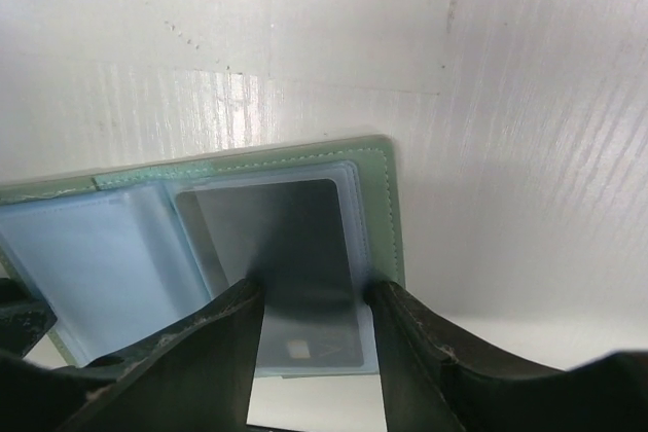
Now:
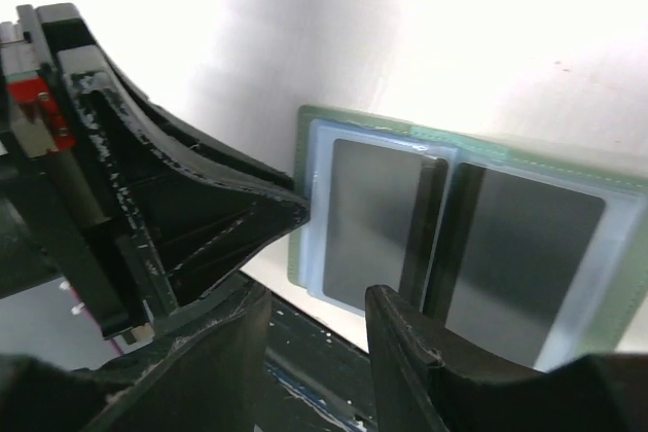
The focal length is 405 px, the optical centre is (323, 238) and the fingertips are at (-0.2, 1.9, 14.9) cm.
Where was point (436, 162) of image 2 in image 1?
[142, 207]
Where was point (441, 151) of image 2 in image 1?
[143, 193]
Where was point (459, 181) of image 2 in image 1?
[189, 216]
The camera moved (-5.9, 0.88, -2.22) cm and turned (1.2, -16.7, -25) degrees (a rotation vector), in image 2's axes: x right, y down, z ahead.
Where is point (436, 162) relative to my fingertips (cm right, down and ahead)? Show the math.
Same point in image 1: (142, 207)
Lens distortion: small
Corrected for the turn = (142, 207) rotated by (-1.2, 16.7, 25) degrees = (293, 174)
Parallax in x = 293 - 436 = -143 px
Pixels from centre = 293 - 323 = -30 px
Depth = (focal length × move right - pixels from centre × move ahead) / parallax = (405 × (-5.9) - (-30) × (-2.22)) / (-143) = (-2389.5 - 66.6) / (-143) = -2456.1 / (-143) = 17.2 cm
Right of the camera = (x - centre x) × depth / focal length = (436 - 323) × 17.2 / 405 = 4.8 cm
Down from the camera = (y - centre y) × depth / focal length = (162 - 238) × 17.2 / 405 = -3.2 cm
From the fingertips = (right, down, depth) - fingertips = (4.8, -3.2, 17.2) - (-0.2, 1.9, 14.9) = (5.0, -5.1, 2.3) cm
Would the fingertips close on that exact spot? no
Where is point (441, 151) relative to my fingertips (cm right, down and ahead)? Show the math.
Same point in image 1: (143, 193)
Lens distortion: small
Corrected for the turn = (143, 193) rotated by (-1.2, 16.7, 25) degrees = (299, 162)
Parallax in x = 299 - 441 = -142 px
Pixels from centre = 299 - 323 = -24 px
Depth = (focal length × move right - pixels from centre × move ahead) / parallax = (405 × (-5.9) - (-24) × (-2.22)) / (-142) = (-2389.5 - 53.28) / (-142) = -2442.78 / (-142) = 17.2 cm
Right of the camera = (x - centre x) × depth / focal length = (441 - 323) × 17.2 / 405 = 5.0 cm
Down from the camera = (y - centre y) × depth / focal length = (151 - 238) × 17.2 / 405 = -3.7 cm
From the fingertips = (right, down, depth) - fingertips = (5.0, -3.7, 17.2) - (-0.2, 1.9, 14.9) = (5.2, -5.6, 2.3) cm
Would the fingertips close on that exact spot? no
